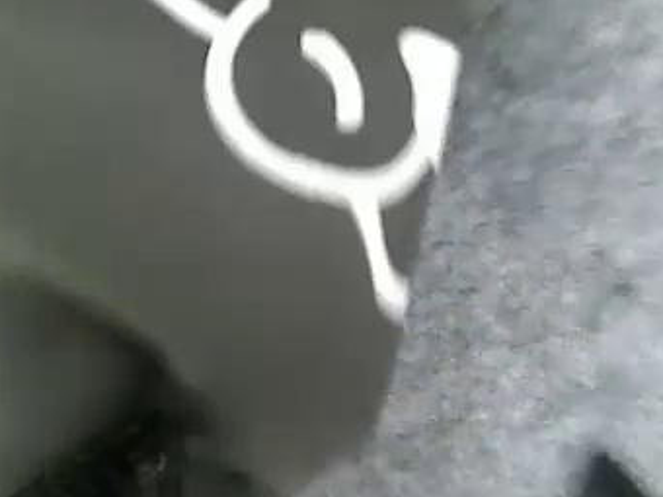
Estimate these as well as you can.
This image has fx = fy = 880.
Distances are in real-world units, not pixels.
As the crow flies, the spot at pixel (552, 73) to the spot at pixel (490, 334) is 0.04 meters.
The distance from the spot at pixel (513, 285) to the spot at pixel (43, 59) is 0.09 meters.
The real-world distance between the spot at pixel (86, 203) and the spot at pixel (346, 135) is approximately 0.03 meters.
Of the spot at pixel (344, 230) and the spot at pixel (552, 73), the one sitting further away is the spot at pixel (552, 73).
